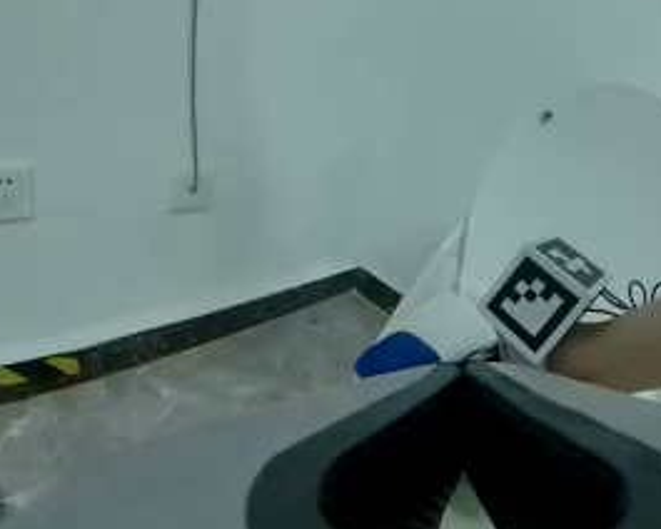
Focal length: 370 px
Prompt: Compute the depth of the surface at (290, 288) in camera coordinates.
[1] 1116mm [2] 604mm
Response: 1

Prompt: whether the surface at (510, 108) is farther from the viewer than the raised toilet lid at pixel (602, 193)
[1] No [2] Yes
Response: 2

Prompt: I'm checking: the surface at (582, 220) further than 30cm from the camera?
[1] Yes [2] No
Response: 1

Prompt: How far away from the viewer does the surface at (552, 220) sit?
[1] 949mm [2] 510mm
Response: 2

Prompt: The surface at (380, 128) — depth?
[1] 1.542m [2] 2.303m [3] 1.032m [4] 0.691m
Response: 3

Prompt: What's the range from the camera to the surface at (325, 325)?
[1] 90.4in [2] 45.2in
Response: 2

